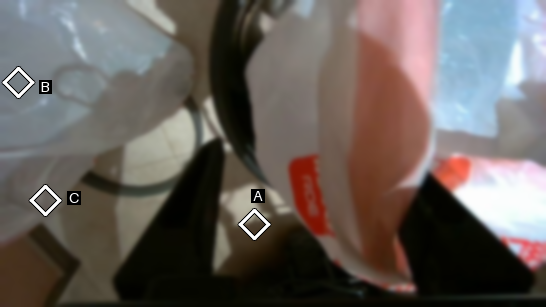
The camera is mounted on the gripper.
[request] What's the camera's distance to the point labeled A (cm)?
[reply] 63.5 centimetres.
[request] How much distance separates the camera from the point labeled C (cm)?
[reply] 39.0 centimetres.
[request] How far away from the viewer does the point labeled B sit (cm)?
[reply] 34.8 centimetres.
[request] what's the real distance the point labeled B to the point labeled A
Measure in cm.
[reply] 46.7 centimetres.
